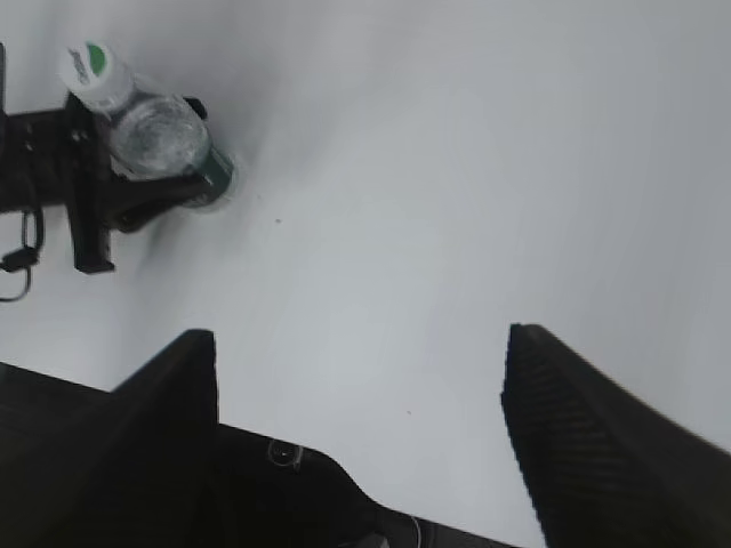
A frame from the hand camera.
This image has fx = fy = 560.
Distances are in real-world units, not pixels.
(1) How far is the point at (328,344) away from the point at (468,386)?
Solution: 11.2 centimeters
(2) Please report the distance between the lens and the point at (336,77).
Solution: 47.2 centimeters
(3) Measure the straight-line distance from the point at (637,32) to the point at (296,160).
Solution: 28.4 centimeters
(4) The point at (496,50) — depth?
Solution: 45.1 centimeters
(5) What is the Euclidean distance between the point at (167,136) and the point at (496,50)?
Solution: 26.3 centimeters
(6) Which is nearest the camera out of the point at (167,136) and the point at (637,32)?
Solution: the point at (167,136)
